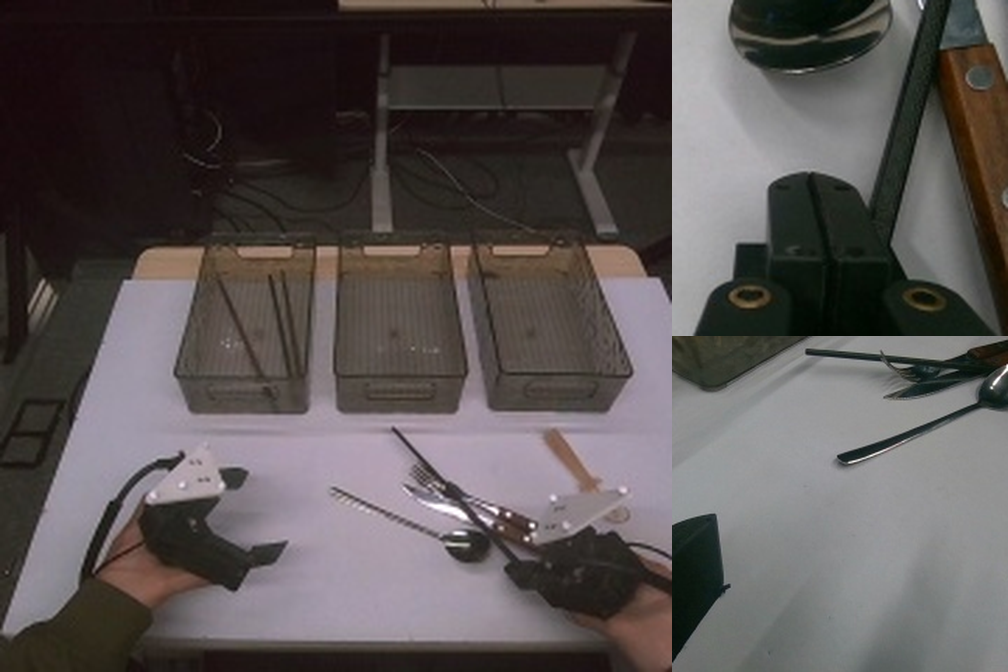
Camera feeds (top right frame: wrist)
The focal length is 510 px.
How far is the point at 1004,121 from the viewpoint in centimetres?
11.1

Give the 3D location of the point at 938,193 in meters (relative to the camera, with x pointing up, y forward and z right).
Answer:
(-0.006, 0.117, 0.021)

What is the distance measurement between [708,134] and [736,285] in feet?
0.188

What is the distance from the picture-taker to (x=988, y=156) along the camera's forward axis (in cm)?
10.9

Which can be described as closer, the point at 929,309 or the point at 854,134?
the point at 929,309

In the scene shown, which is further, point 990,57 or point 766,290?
point 990,57

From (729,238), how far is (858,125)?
39mm

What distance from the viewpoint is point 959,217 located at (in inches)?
4.54

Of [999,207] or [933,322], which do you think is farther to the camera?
[999,207]

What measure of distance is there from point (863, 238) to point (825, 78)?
5.7cm

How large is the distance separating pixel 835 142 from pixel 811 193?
2.9 cm

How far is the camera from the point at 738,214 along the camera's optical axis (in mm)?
112

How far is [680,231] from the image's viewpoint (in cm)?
10.9

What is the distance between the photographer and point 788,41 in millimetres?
113

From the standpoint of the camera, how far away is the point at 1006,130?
111 mm

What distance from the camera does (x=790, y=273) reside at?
72mm

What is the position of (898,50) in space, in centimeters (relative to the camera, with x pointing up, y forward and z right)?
(2.8, 12.7, 1.3)

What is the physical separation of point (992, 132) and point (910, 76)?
0.070 ft

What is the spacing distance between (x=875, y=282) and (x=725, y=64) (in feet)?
0.240

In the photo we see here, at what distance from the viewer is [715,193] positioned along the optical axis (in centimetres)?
11.3

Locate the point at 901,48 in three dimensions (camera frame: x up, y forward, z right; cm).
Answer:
(2.9, 12.7, 1.4)
